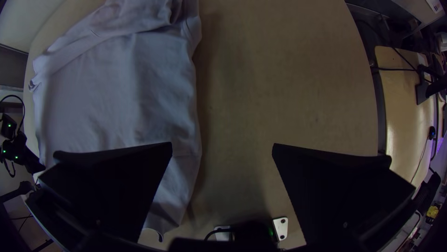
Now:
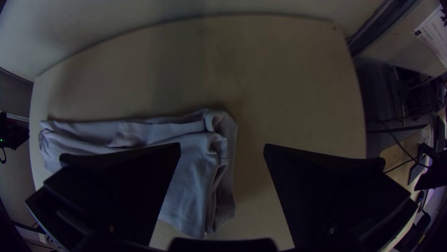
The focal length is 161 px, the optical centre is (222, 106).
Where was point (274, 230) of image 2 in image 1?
[266, 59]
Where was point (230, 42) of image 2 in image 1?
out of view
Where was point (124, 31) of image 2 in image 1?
out of view
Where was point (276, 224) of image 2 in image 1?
[267, 49]
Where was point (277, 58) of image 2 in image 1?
out of view
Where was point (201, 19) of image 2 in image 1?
out of view
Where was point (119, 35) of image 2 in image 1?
out of view
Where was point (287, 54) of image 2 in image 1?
out of view
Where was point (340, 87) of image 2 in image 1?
out of view
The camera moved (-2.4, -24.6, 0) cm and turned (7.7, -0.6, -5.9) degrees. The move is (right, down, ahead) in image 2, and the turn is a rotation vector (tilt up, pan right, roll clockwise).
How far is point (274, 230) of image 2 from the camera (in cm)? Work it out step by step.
In image 1: (266, 59)
Lens distortion: too large to triangulate
Depth: about 20.7 cm
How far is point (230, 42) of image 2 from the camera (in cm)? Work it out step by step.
In image 1: out of view, so can't triangulate
Depth: about 27.3 cm
